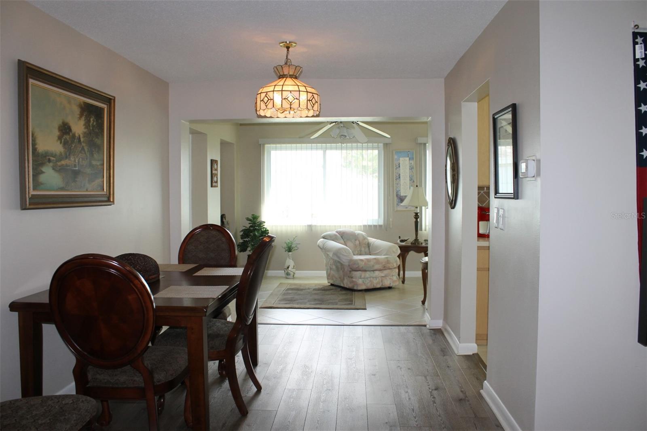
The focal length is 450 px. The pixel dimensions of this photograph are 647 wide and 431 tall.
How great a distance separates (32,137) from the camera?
8.48 feet

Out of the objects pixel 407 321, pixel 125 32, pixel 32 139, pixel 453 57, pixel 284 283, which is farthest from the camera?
pixel 284 283

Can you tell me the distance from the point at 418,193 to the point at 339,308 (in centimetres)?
200

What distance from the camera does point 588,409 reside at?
216 centimetres

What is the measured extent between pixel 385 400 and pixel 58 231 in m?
2.33

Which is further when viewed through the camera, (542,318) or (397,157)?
(397,157)

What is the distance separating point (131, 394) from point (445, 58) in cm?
328

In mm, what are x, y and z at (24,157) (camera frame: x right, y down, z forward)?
(-1676, -325, 2531)

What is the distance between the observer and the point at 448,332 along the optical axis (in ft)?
13.7

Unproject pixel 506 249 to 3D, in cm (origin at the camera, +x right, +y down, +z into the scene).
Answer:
(107, 20, 264)

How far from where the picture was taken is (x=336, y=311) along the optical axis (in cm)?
518

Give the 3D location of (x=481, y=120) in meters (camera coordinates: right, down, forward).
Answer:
(1.52, -0.91, 4.33)

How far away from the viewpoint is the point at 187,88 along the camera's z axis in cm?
452

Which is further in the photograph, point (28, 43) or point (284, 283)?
point (284, 283)

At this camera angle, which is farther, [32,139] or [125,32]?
[125,32]

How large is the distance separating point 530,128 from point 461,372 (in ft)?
6.38

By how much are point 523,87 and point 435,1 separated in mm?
726

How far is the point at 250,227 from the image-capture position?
7.00 m

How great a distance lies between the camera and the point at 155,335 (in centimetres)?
316

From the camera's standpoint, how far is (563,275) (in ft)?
7.00

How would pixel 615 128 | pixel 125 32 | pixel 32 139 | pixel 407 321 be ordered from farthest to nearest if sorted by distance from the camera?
pixel 407 321 → pixel 125 32 → pixel 32 139 → pixel 615 128

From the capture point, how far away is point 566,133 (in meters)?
2.12

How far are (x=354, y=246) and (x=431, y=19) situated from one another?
4303 millimetres
